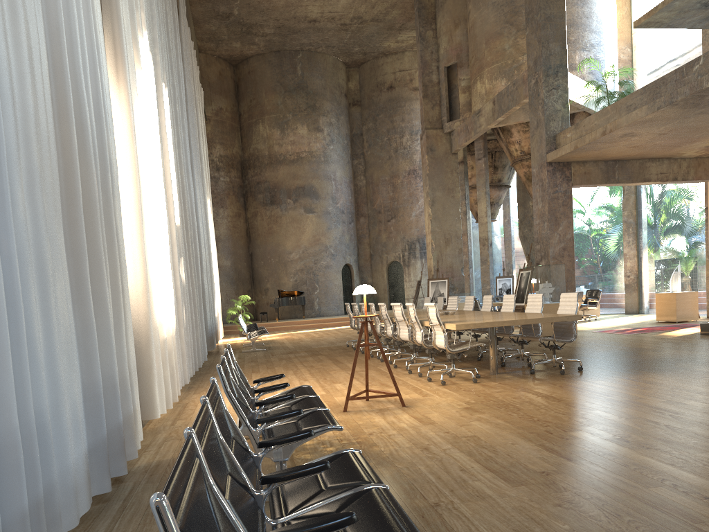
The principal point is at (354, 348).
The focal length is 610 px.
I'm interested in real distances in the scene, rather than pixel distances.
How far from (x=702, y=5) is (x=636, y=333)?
6.28 meters

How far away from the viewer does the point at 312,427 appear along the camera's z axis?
146 inches

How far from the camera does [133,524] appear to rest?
3.38m

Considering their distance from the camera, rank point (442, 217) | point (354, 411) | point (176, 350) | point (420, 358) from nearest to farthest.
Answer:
point (354, 411)
point (176, 350)
point (420, 358)
point (442, 217)

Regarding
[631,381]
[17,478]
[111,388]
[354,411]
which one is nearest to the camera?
[17,478]

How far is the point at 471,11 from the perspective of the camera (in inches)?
709

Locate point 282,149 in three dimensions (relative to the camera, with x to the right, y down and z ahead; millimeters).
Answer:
(-3041, -8414, 25822)

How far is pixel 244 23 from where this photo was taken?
2273 cm

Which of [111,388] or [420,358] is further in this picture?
[420,358]

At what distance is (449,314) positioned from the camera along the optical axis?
988 centimetres

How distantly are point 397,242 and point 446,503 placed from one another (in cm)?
2470

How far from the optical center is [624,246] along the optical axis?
19000 mm

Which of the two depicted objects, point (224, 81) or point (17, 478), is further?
point (224, 81)

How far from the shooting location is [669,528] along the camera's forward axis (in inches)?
111

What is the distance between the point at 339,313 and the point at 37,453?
24.5m

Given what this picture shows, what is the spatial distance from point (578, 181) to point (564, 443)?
10984 millimetres

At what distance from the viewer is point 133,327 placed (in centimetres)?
599

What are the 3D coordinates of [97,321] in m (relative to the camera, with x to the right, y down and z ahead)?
(-1.67, -0.18, 3.96)

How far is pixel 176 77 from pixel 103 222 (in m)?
8.42

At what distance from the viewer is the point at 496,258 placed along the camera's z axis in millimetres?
43560

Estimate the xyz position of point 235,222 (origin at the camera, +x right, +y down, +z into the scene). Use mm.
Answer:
(-5173, -5500, 26508)

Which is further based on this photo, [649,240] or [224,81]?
[649,240]

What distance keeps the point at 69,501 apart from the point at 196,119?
15295 millimetres
